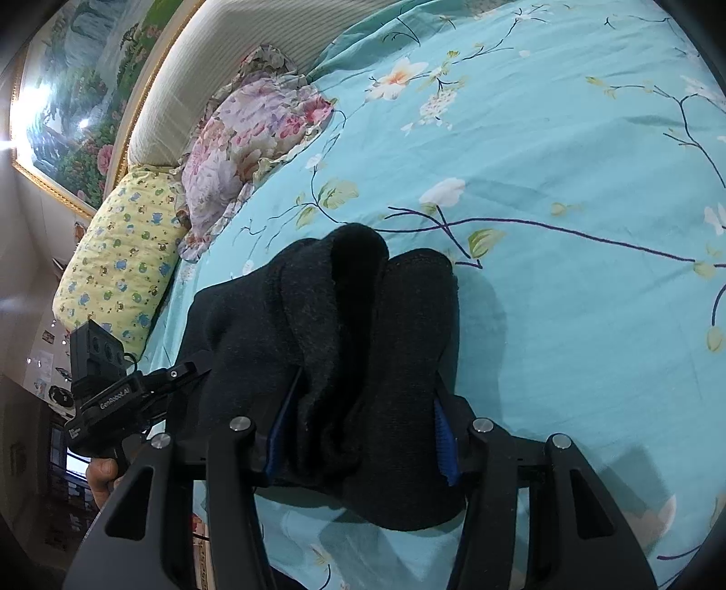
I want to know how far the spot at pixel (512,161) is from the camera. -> 4.7 inches
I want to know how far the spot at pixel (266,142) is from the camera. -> 16.2 inches
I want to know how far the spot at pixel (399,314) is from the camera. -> 4.4 inches
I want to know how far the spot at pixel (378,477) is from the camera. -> 3.3 inches
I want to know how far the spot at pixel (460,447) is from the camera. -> 2.7 inches
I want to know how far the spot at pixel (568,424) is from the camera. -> 2.6 inches
